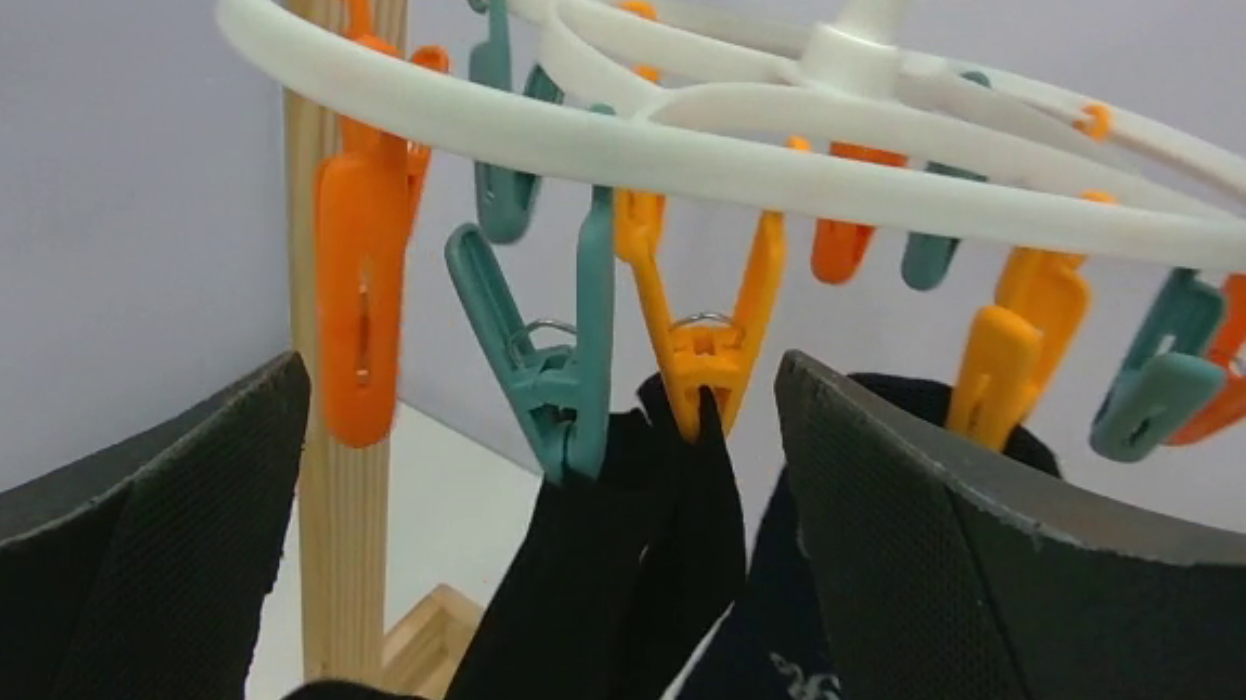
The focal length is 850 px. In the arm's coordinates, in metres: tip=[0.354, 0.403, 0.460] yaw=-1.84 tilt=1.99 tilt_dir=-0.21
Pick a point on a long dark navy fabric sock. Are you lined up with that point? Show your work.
Long dark navy fabric sock: pixel (690, 584)
Spot straight below the gripper: (497, 686)
Error right in the image ≈ 0.040 m
Error up in the image ≈ 0.013 m
Image right, in the arm's axes = (cos(yaw), sin(yaw)) = (cos(-1.84), sin(-1.84)) = (-0.266, -0.964)
Image up, in the arm's axes = (-sin(yaw), cos(yaw)) = (0.964, -0.266)
Move = error right × image right + error up × image up = 0.040 × (-0.266, -0.964) + 0.013 × (0.964, -0.266) = (0.002, -0.042) m
Goal = tip + move = (0.354, 0.403) + (0.002, -0.042) = (0.356, 0.361) m
Length of the move = √(0.002² + (-0.042)²) = 0.042 m
Lined up (within 0.02 m)? 0.042 ≥ 0.02, so no
